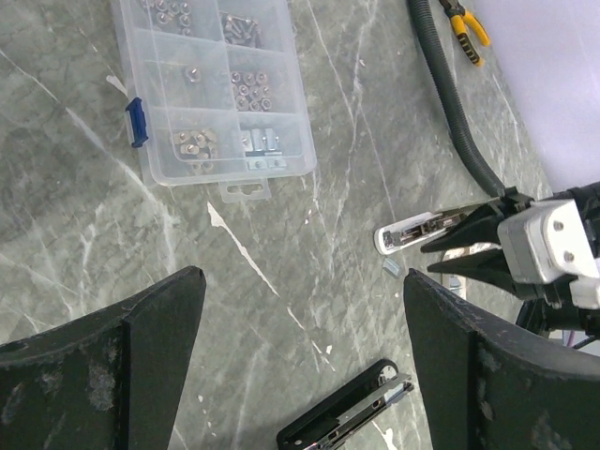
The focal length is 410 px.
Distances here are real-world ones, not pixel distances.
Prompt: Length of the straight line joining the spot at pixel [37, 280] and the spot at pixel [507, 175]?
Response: About 65.0 cm.

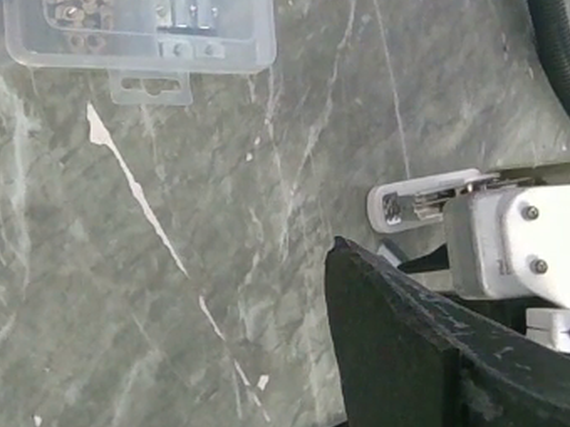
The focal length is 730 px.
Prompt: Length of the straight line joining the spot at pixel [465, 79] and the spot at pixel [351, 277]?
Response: About 42.2 cm.

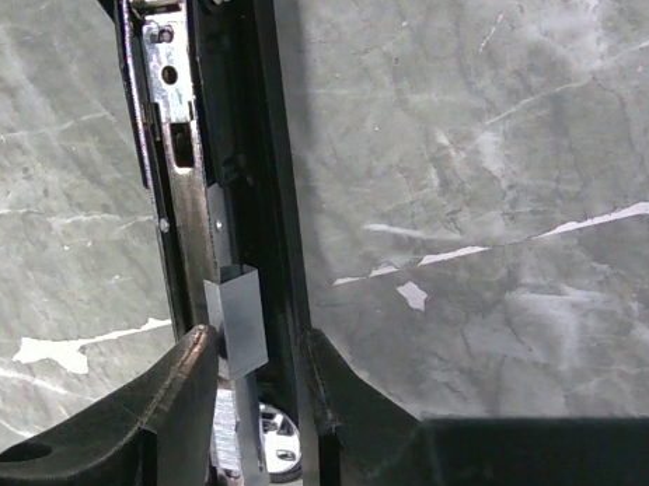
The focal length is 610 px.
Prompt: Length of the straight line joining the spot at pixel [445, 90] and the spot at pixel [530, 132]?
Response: About 2.2 cm.

